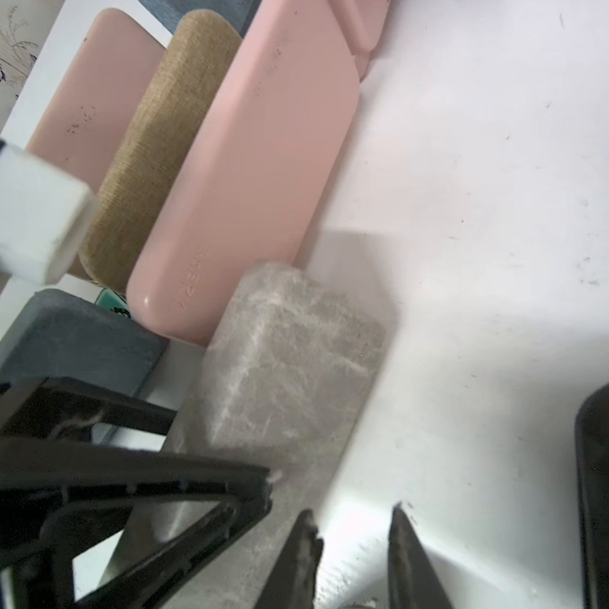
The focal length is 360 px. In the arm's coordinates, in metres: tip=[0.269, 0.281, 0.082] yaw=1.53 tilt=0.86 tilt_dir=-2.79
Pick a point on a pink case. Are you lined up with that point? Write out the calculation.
Pink case: at (249, 185)
Where the gripper would land, going straight down: (408, 498)
Error right in the image ≈ -0.056 m
Error up in the image ≈ 0.128 m
Image right, in the arm's axes = (cos(yaw), sin(yaw)) = (cos(1.53), sin(1.53)) = (0.041, 0.999)
Image up, in the arm's axes = (-sin(yaw), cos(yaw)) = (-0.999, 0.041)
Move = error right × image right + error up × image up = -0.056 × (0.041, 0.999) + 0.128 × (-0.999, 0.041) = (-0.130, -0.051) m
New position = tip + move = (0.269, 0.281) + (-0.130, -0.051) = (0.139, 0.230) m
Length of the move = √((-0.130)² + (-0.051)²) = 0.140 m
Lined up (within 0.02 m)? 0.140 ≥ 0.02, so no
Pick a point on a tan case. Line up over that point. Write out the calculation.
Tan case: at (159, 151)
Where the gripper would land, going straight down: (408, 498)
Error right in the image ≈ -0.115 m
Error up in the image ≈ 0.161 m
Image right, in the arm's axes = (cos(yaw), sin(yaw)) = (cos(1.53), sin(1.53)) = (0.041, 0.999)
Image up, in the arm's axes = (-sin(yaw), cos(yaw)) = (-0.999, 0.041)
Move = error right × image right + error up × image up = -0.115 × (0.041, 0.999) + 0.161 × (-0.999, 0.041) = (-0.166, -0.108) m
New position = tip + move = (0.269, 0.281) + (-0.166, -0.108) = (0.103, 0.173) m
Length of the move = √((-0.166)² + (-0.108)²) = 0.198 m
Already lined up (within 0.02 m)? 0.198 ≥ 0.02, so no
